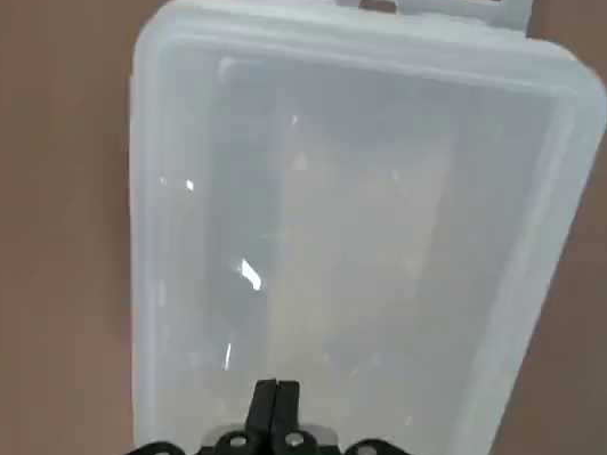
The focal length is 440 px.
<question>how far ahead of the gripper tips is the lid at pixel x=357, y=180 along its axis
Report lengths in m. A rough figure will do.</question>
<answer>approx. 0.11 m</answer>
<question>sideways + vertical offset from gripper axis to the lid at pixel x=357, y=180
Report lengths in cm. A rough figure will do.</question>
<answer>right 4 cm / up 8 cm</answer>
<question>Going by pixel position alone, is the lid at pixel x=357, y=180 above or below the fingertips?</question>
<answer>above</answer>
